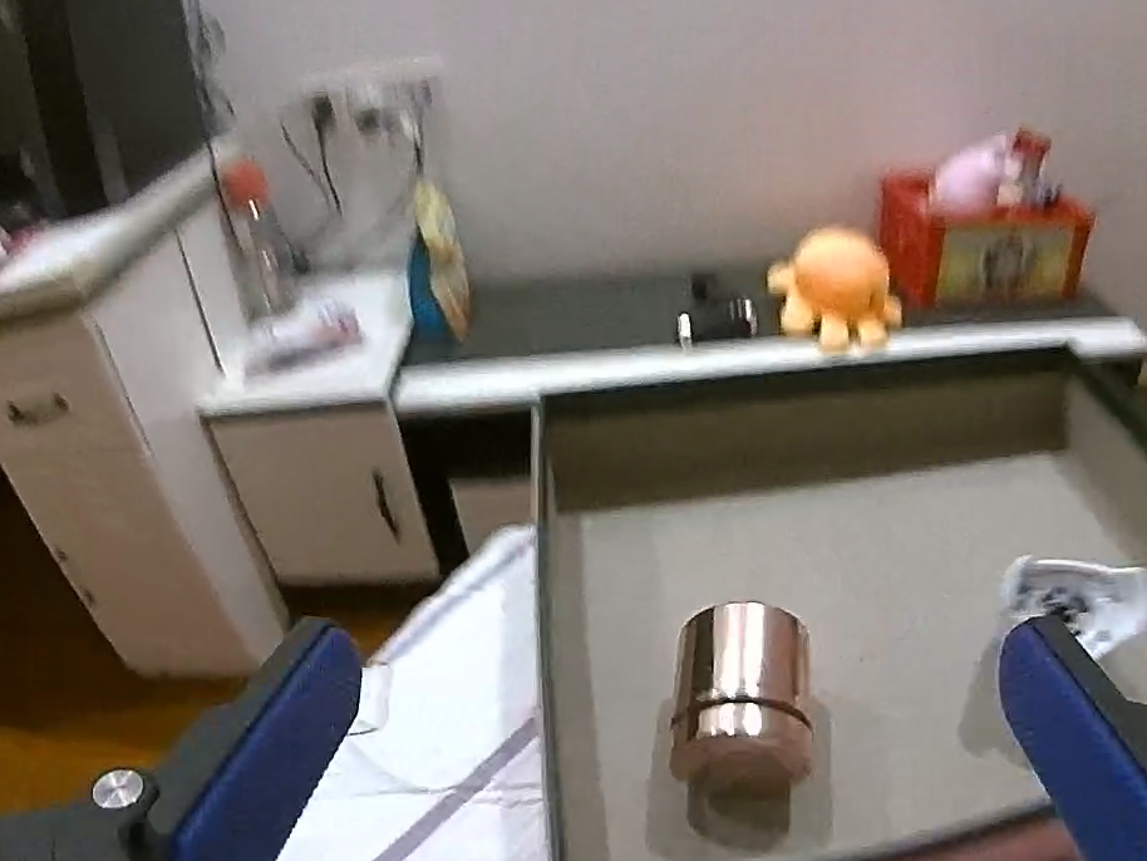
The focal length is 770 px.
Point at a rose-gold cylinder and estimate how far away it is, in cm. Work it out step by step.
Location: (743, 658)
Edge pixels: (675, 692), (807, 697)
Size in the image = √((807 - 675)² + (697 - 692)²) = 132 px
Physical size ≈ 3.9 cm
Depth = focal length × physical size / size in the image = 770 × 3.9 / 132 = 22.8 cm
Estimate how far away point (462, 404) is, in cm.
98.4
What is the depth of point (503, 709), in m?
0.26
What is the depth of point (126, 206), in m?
0.82
